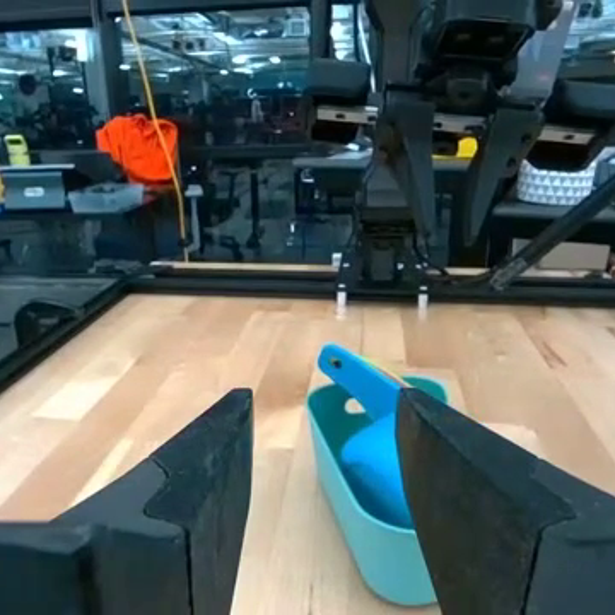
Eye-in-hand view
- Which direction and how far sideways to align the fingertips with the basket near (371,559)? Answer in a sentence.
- The off-center distance of the basket near (371,559) from the gripper centerline is 1.6 inches to the right.
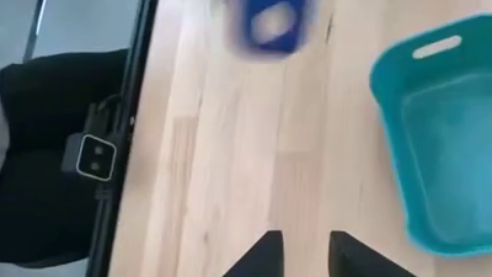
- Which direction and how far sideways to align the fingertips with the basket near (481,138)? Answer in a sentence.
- The off-center distance of the basket near (481,138) from the gripper centerline is 5.9 inches to the right.
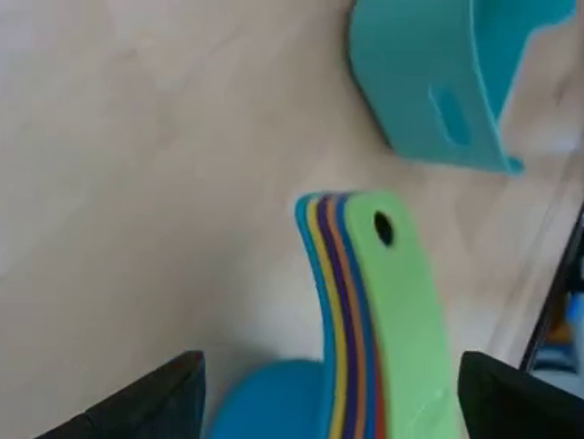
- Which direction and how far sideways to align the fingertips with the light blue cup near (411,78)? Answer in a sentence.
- The off-center distance of the light blue cup near (411,78) from the gripper centerline is 1.6 inches to the right.
